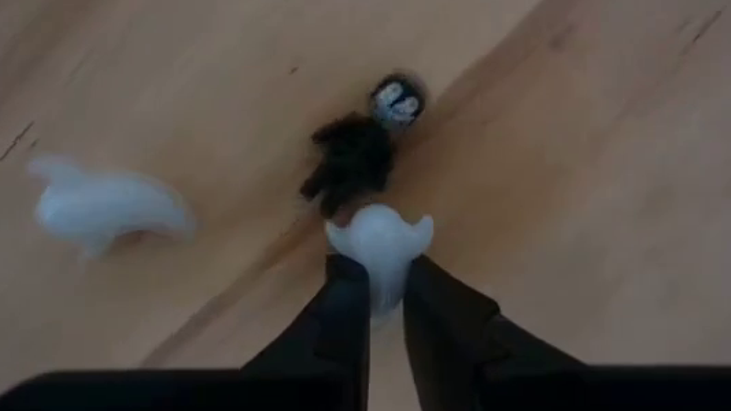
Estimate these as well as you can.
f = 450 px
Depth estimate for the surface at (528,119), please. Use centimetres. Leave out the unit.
11

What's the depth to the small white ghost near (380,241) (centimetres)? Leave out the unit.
10

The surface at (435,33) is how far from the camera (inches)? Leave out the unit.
4

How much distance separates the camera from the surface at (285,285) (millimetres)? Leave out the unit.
112

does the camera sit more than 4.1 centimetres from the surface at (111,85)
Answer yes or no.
Yes

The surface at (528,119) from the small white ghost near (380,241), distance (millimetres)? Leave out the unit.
47

